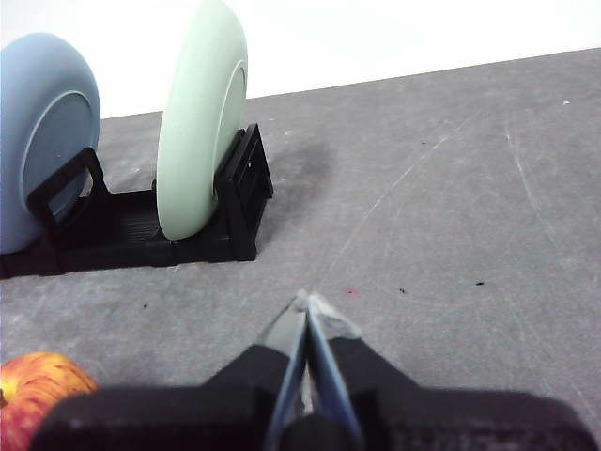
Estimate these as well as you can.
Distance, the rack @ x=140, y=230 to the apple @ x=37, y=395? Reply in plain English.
The Euclidean distance from the rack @ x=140, y=230 to the apple @ x=37, y=395 measures 245 millimetres.
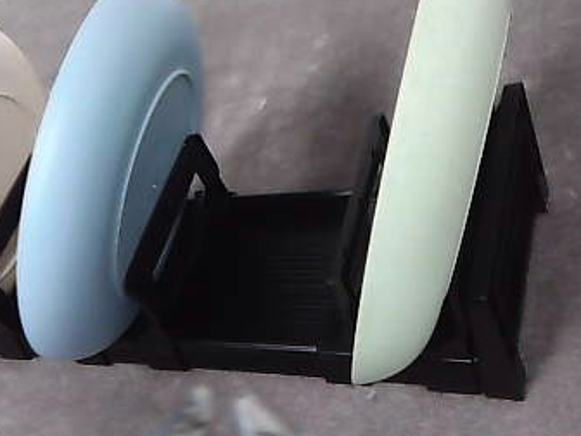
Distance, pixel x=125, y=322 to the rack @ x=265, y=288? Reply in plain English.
The Euclidean distance from pixel x=125, y=322 to the rack @ x=265, y=288 measures 84 millimetres.
